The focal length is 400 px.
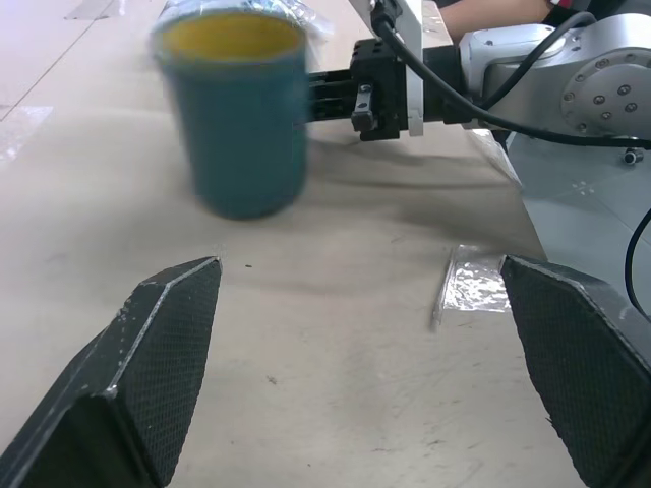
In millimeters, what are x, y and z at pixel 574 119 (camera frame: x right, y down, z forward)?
(143, -73, 229)

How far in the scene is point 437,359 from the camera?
0.613 feet

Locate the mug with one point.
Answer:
(238, 112)

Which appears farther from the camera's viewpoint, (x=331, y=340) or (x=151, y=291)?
(x=331, y=340)

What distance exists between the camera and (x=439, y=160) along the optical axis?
281mm

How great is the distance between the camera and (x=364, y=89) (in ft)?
0.793

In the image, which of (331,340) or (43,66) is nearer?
(331,340)

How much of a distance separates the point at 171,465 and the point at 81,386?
24mm

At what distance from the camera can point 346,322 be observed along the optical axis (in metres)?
0.198

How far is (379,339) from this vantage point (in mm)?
193

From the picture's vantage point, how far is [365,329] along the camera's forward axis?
196 millimetres

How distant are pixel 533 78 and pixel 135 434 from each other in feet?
0.822

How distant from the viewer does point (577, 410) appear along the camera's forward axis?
0.234 ft

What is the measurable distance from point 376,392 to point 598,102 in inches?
7.83

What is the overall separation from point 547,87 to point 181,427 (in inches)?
9.69

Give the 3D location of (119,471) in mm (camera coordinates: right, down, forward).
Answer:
(-31, 35, 61)

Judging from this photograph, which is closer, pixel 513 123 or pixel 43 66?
pixel 513 123

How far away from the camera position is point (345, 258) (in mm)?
224
